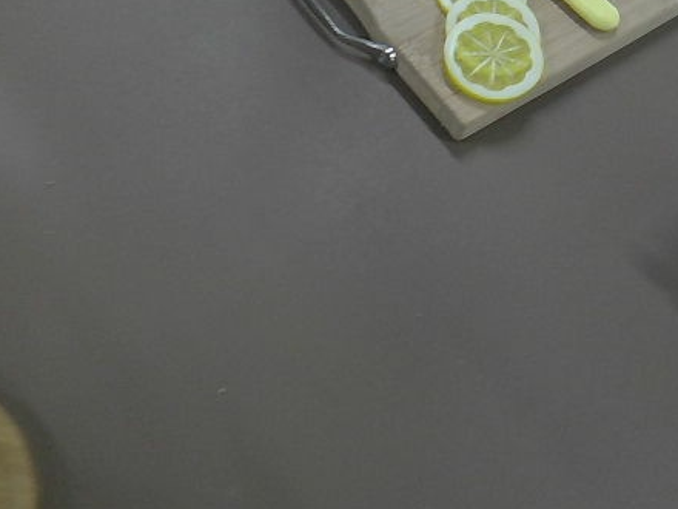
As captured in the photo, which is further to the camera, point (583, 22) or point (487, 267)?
point (583, 22)

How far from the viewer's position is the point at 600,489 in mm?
329

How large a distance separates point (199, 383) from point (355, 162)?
0.146m

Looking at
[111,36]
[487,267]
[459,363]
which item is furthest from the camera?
[111,36]

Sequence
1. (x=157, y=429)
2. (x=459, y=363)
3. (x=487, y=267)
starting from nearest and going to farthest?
(x=157, y=429) < (x=459, y=363) < (x=487, y=267)

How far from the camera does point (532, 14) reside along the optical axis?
423mm

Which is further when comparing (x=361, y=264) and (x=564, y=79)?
(x=564, y=79)

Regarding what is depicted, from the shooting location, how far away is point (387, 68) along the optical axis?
0.427 m

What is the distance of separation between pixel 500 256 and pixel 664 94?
165 millimetres

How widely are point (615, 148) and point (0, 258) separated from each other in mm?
338

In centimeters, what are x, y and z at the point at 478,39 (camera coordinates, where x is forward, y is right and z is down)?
(41.0, 8.0, -12.3)

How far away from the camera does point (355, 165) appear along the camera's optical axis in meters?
0.397

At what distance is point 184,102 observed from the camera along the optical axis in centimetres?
40.6

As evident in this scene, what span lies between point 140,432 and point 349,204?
0.155 m

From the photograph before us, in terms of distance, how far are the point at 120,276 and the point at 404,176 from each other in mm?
157

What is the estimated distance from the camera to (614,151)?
0.417m

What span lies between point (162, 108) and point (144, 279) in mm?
102

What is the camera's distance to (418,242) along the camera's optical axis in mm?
379

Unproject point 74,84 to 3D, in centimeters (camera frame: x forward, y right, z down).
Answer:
(40.4, -14.3, -9.2)

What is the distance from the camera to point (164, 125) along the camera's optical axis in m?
0.398

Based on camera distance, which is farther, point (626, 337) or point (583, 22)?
point (583, 22)

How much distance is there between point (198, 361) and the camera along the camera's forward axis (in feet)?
1.121

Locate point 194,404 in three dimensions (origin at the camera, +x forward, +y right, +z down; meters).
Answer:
(0.333, -0.066, 0.069)
